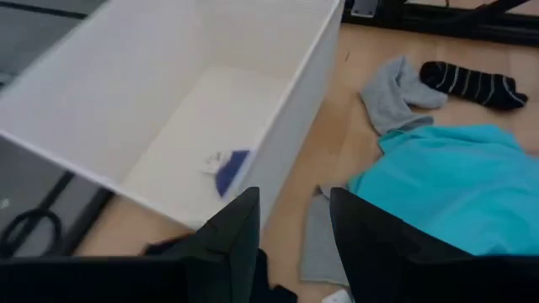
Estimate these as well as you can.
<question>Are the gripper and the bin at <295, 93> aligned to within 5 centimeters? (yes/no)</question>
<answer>Yes.</answer>
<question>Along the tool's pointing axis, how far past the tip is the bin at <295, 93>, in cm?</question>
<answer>18.1 centimeters.</answer>
